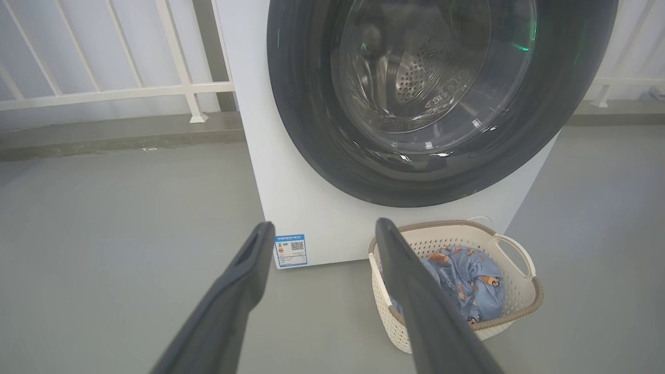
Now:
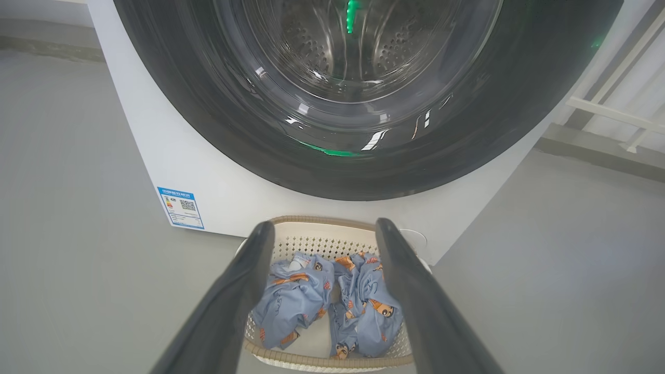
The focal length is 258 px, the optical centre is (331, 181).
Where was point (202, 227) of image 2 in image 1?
[305, 263]
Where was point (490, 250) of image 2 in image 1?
[531, 219]
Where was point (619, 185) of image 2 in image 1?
[603, 138]
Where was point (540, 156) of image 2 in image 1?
hidden
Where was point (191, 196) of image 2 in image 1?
[301, 237]
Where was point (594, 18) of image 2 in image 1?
[591, 44]
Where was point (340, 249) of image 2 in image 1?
[426, 248]
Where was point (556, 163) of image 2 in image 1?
hidden
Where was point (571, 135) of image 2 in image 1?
hidden
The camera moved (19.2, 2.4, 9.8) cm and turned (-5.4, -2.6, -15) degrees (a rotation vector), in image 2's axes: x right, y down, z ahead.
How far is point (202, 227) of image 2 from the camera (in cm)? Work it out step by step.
In image 1: (305, 263)
Lens distortion: small
With the camera's turn undone = (305, 263) rotated by (5.4, 2.6, 15) degrees = (301, 229)
Shift in x = 301 - 202 = 99 px
Pixels from centre = 301 - 331 = -30 px
Depth = (focal length × move right - pixels from centre × move ahead) / shift = (258 × 19.2 - (-30) × 9.8) / 99 = (4953.6 - (-294)) / 99 = 5247.6 / 99 = 53.0 cm
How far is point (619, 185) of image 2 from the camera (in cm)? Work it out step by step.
In image 1: (603, 138)
Lens distortion: too large to triangulate
Depth by eye ≈ 109.1 cm
